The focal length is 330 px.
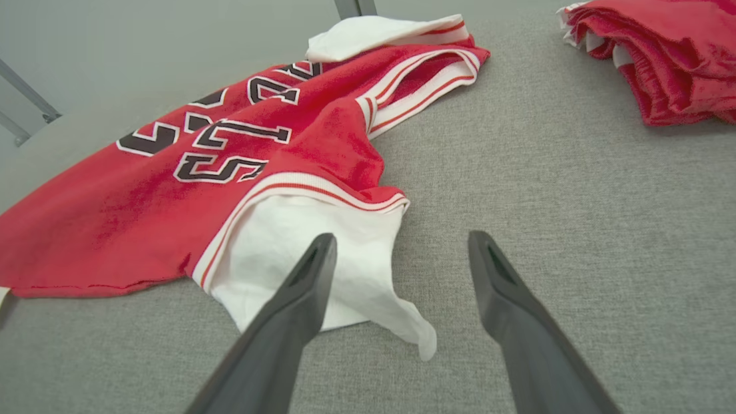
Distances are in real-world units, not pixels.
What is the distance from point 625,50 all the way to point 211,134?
0.31 metres

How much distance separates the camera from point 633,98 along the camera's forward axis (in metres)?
0.21

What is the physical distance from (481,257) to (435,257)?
0.284 ft

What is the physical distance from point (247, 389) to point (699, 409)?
16.5 centimetres

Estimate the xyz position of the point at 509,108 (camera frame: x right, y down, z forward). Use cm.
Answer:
(10.3, -7.1, 23.3)

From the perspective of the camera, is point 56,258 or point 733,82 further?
point 56,258

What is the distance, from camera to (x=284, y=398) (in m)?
0.07

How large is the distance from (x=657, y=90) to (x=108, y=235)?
377mm

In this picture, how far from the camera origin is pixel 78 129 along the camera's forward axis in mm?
450

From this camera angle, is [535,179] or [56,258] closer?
[535,179]

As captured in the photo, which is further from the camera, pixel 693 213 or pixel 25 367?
pixel 25 367

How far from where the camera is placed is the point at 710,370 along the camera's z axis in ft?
0.38

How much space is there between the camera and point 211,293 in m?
0.19

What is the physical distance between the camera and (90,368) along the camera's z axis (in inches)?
8.23

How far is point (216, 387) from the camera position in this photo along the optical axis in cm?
6.2

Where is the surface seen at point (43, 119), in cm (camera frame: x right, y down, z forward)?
(-103.1, -27.9, 106.4)

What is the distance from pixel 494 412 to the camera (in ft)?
0.44

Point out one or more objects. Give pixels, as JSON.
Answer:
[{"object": "sleeve", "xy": [309, 243]}]
